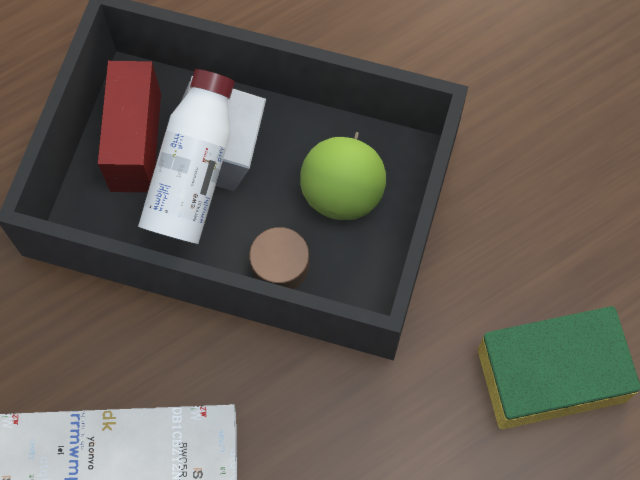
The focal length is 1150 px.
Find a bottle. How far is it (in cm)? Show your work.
Pixel: (190, 160)
Endpoints: (168, 235), (215, 73)
Apparent span = √((215 - 168)² + (235 - 73)²) = 169 px
Physical span ≈ 11.9 cm
Depth = focal length · physical span / apparent span = 1150 · 11.9 / 169 = 81.0 cm
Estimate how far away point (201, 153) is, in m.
0.810
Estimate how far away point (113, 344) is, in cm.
87.4
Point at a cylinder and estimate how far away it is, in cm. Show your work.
Pixel: (280, 257)
Endpoints: (251, 248), (308, 263)
Apparent span = √((308 - 251)² + (263 - 248)²) = 59 px
Physical span ≈ 4.5 cm
Depth = focal length · physical span / apparent span = 1150 · 4.5 / 59 = 87.7 cm
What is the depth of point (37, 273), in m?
0.894
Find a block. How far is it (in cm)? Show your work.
Pixel: (129, 126)
Endpoints: (124, 191), (135, 61)
Apparent span = √((135 - 124)² + (191 - 61)²) = 130 px
Physical span ≈ 10.2 cm
Depth = focal length · physical span / apparent span = 1150 · 10.2 / 130 = 90.2 cm
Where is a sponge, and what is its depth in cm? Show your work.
Pixel: (558, 367)
Endpoints: (486, 382), (629, 351)
Apparent span = √((629 - 486)² + (382 - 351)²) = 146 px
Physical span ≈ 10.4 cm
Depth = focal length · physical span / apparent span = 1150 · 10.4 / 146 = 81.9 cm
